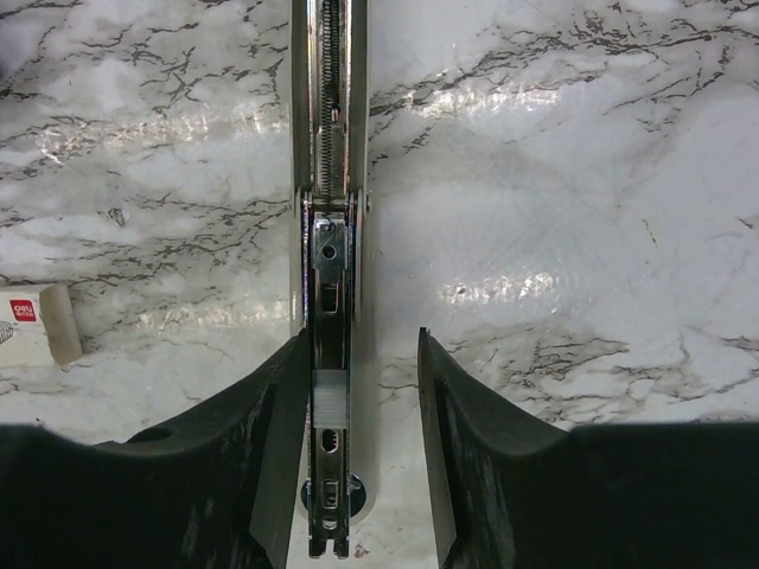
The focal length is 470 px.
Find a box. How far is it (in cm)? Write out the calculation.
Location: (38, 325)
Edges: (38, 285), (41, 366)
Size in the image = √((41 - 38)² + (366 - 285)²) = 81 px
Real size ≈ 3.1 cm
Depth = focal length · real size / size in the image = 470 · 3.1 / 81 = 18.0 cm
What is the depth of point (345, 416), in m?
0.169
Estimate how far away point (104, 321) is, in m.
0.185
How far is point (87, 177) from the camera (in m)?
0.168
